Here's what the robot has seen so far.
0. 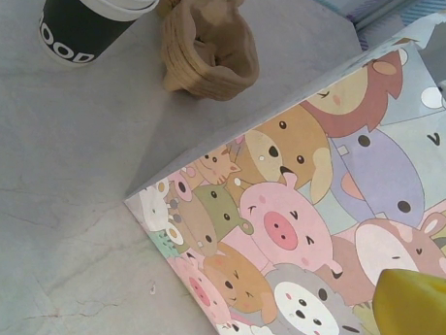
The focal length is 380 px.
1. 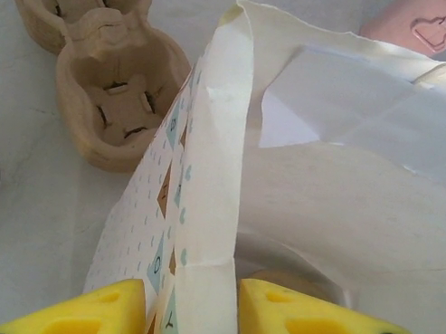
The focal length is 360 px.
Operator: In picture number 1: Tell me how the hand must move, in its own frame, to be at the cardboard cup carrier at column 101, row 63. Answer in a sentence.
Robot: To land the fingertips on the cardboard cup carrier at column 101, row 63, translate the gripper 72 millimetres left, 20 millimetres up and 221 millimetres forward.
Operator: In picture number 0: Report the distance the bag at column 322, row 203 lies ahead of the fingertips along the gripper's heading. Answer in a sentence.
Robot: The bag at column 322, row 203 lies ahead of the gripper tips, along the gripper axis, by 104 millimetres.
